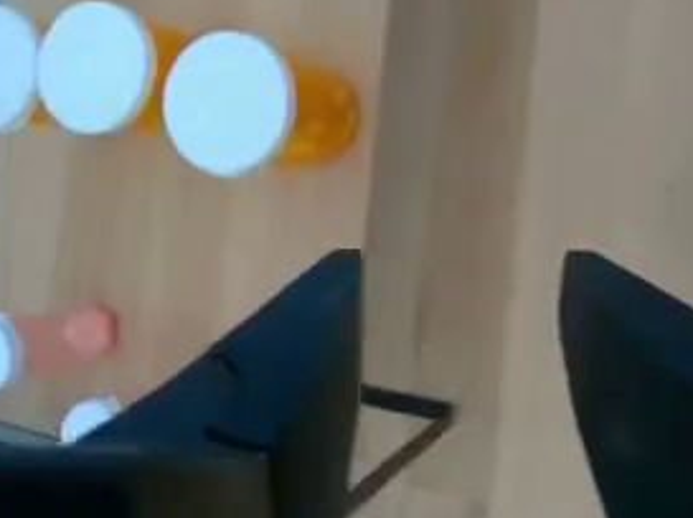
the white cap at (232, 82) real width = 4.5 centimeters
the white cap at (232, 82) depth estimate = 25.8 centimeters
